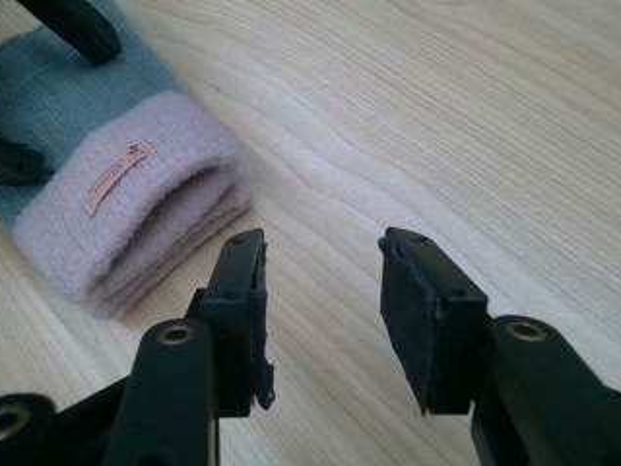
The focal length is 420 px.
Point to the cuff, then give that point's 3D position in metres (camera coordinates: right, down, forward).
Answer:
[119, 195], at (-0.065, -0.013, 0.139)

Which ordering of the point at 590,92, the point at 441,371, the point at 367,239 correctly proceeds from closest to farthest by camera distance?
the point at 441,371, the point at 367,239, the point at 590,92

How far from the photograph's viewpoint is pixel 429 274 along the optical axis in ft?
0.258

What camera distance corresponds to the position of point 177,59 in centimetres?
21.3

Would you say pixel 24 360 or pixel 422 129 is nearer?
pixel 24 360

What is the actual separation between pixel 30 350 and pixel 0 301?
0.087 ft

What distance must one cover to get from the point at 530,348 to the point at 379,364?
3.64 inches

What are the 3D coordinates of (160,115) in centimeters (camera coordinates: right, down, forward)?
(-5.7, -4.4, 15.5)

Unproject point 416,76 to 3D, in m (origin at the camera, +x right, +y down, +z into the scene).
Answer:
(0.049, -0.073, 0.200)

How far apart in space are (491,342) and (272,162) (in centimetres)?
13.5

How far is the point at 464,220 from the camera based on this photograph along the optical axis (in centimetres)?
17.2

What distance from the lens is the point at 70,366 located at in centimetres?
15.7

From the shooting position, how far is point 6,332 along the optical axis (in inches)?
6.40

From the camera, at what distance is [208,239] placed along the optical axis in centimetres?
17.3

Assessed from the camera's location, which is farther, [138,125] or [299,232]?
[299,232]

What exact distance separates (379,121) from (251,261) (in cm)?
12.7

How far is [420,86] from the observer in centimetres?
19.8

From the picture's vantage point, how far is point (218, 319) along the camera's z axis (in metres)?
0.071
